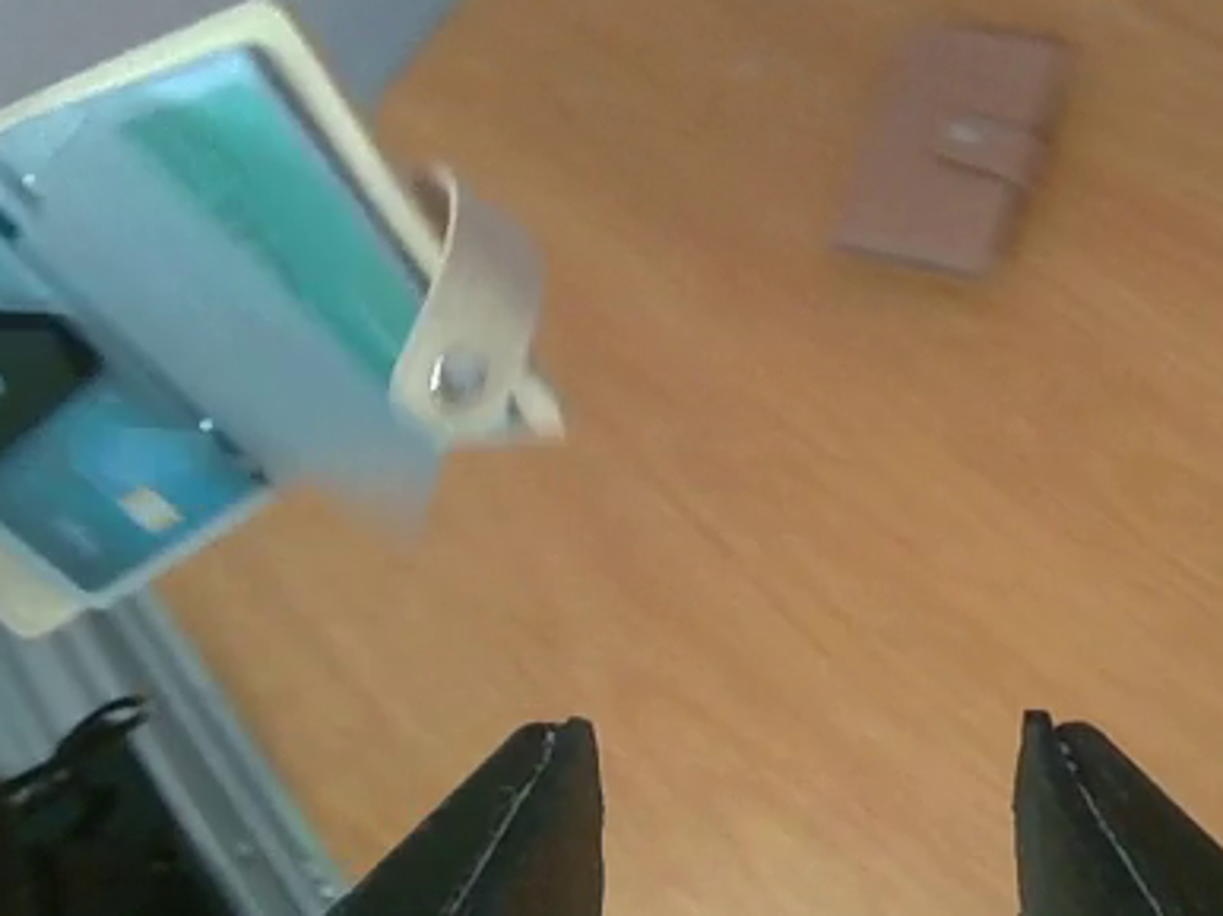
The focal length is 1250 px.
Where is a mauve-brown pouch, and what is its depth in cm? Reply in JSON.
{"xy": [952, 160], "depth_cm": 51.3}
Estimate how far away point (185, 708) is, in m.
0.596
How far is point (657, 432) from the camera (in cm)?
54.6
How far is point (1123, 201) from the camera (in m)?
0.497
